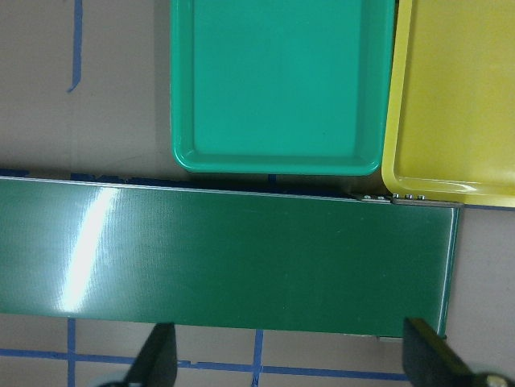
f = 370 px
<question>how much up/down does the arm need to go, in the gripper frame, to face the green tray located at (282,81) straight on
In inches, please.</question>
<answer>6.3 up</answer>
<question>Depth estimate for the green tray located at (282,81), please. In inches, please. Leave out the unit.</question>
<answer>17.8</answer>
